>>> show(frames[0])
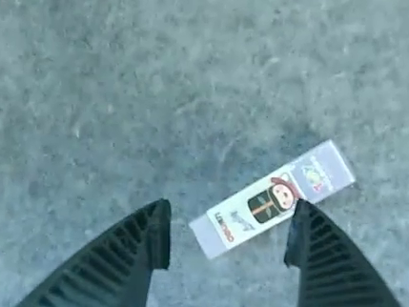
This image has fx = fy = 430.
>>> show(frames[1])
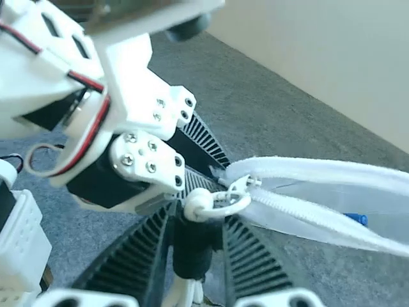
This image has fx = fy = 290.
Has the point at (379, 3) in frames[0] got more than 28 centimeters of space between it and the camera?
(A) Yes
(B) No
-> B
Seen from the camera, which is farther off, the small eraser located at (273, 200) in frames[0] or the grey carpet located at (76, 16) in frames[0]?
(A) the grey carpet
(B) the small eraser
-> A
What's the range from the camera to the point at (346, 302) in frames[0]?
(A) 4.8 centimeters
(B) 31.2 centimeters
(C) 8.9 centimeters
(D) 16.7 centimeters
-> C
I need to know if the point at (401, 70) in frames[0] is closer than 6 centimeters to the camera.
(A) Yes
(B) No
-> B
